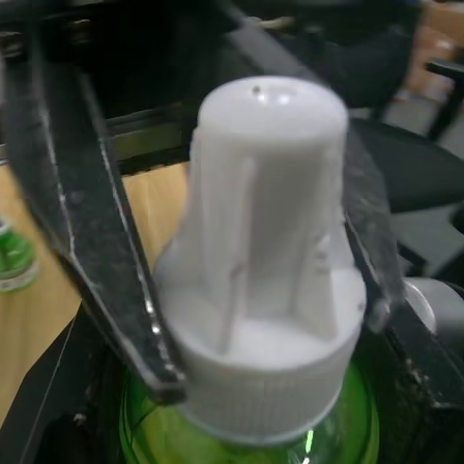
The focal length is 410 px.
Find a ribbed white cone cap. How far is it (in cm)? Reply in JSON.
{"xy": [279, 328], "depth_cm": 5.6}
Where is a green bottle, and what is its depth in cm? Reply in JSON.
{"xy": [5, 258], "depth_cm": 32.5}
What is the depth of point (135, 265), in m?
0.06
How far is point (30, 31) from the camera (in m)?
0.08
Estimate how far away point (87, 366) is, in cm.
6.3
